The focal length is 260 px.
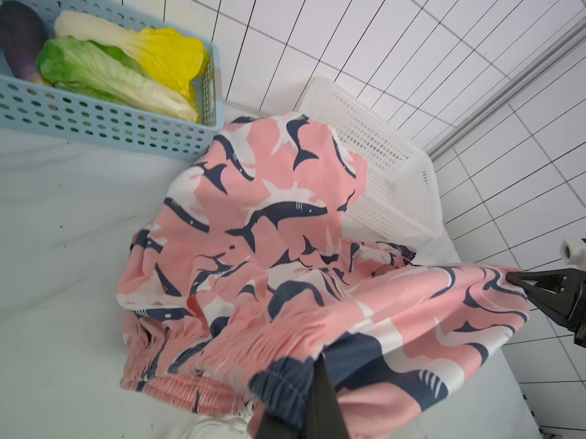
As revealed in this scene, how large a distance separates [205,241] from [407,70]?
0.580 m

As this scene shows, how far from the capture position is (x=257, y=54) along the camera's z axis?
47.6 cm

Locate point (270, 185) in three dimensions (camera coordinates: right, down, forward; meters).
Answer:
(-0.034, -0.051, 0.399)

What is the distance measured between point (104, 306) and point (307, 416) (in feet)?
1.018

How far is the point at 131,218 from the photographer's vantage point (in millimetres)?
338

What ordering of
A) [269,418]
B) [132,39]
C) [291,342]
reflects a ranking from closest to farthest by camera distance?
[269,418] → [291,342] → [132,39]

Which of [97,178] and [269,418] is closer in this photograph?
[269,418]

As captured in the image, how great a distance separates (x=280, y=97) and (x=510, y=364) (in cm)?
81.8

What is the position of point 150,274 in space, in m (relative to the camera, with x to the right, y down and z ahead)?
(-0.137, 0.049, 0.245)

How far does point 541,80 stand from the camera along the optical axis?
0.628 m

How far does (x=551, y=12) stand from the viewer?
0.536 m

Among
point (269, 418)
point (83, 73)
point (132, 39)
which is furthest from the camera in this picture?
point (132, 39)

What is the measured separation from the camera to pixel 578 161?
56.5 centimetres

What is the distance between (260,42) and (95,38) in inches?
9.82

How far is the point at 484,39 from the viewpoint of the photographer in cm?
56.4

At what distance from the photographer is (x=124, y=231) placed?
327 millimetres

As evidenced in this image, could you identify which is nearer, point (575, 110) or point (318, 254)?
point (318, 254)

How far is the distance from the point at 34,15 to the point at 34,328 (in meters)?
0.380

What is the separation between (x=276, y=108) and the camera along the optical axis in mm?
591

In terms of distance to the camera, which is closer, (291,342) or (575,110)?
(291,342)

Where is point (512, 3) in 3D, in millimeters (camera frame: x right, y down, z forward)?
(435, -402, 503)

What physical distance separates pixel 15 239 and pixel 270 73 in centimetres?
45.8

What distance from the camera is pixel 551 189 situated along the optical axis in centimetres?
59.9
